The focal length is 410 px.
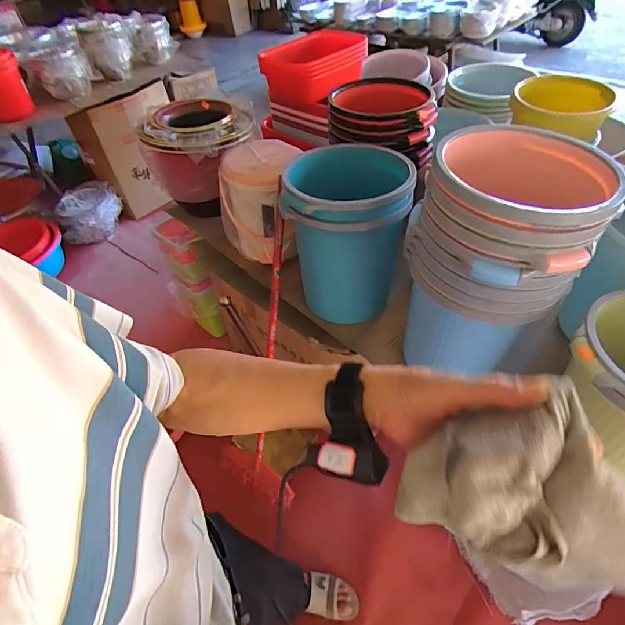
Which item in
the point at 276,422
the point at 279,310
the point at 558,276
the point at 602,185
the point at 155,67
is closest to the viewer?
the point at 276,422

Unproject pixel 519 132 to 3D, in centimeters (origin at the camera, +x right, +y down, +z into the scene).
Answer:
(33.7, -29.2, 67.0)

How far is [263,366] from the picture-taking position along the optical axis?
1.350 ft

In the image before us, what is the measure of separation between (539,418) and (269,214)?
2.920ft

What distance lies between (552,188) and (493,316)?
24.3 cm

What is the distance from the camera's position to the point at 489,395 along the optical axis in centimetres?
30.2

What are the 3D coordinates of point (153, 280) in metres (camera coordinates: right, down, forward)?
(-0.909, -0.184, 2.356)

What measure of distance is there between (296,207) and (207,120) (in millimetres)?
591

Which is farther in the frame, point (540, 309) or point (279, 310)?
point (279, 310)

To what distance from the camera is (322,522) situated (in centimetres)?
139.7

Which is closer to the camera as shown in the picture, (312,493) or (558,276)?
(558,276)

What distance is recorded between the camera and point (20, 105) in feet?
5.825

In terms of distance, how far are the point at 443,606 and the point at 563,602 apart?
1.049 feet

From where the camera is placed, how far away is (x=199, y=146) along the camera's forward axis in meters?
1.104

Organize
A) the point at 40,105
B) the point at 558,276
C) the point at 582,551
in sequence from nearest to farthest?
the point at 582,551 < the point at 558,276 < the point at 40,105

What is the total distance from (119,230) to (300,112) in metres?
1.422

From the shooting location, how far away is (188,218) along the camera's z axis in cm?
135.1

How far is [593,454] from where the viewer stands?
26.5cm

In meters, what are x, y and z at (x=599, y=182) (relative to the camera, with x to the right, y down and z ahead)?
(0.456, -0.206, 0.656)

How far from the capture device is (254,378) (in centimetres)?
40.6

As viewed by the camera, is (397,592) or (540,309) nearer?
(540,309)

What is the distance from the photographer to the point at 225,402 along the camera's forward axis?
0.404m

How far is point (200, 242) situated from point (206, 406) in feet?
3.363
